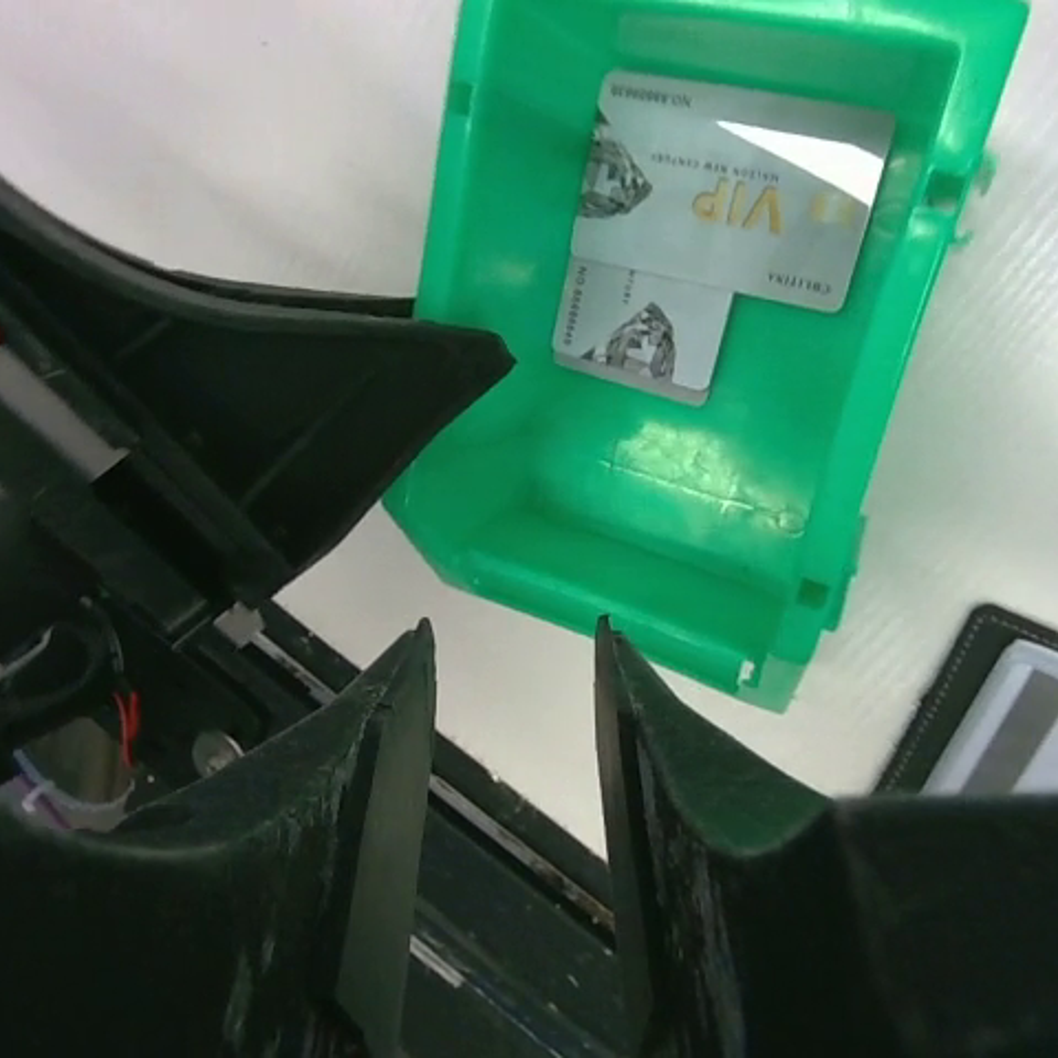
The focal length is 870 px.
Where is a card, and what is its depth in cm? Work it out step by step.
Pixel: (730, 188)
Opposite edges: (589, 154), (869, 215)
Size in pixels = sqrt((869 - 589)**2 + (215 - 154)**2) = 287 px
True size ~ 8.4 cm
Distance = focal length * true size / size in pixels = 870 * 8.4 / 287 = 25.5 cm
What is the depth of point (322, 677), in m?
0.36
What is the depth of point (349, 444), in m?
0.21
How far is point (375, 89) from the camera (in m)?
0.29
